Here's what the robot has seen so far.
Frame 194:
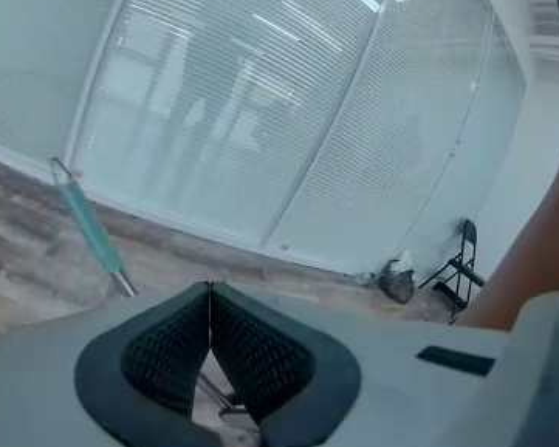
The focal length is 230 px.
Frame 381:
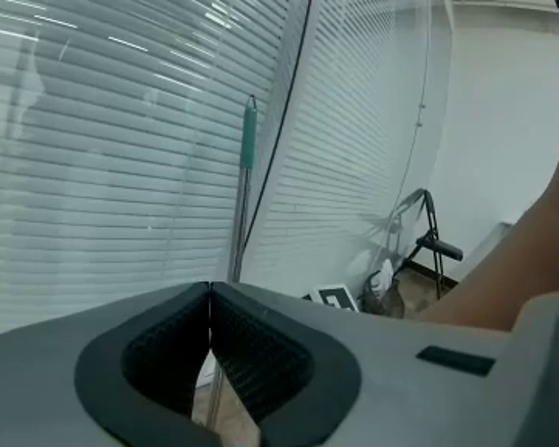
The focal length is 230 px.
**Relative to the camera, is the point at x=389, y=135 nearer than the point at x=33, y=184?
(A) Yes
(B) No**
B

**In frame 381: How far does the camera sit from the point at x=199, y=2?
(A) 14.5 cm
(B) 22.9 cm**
B

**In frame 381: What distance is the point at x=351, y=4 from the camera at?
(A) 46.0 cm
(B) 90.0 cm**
A

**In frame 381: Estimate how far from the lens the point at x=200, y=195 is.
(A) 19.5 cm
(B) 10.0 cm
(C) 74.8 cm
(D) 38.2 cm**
D

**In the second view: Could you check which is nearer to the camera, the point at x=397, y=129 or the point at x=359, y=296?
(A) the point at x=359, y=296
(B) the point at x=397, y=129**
B

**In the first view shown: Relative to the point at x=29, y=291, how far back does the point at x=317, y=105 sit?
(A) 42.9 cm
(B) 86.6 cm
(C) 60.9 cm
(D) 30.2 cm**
C

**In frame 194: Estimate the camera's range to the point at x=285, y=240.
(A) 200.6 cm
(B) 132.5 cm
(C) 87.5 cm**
B

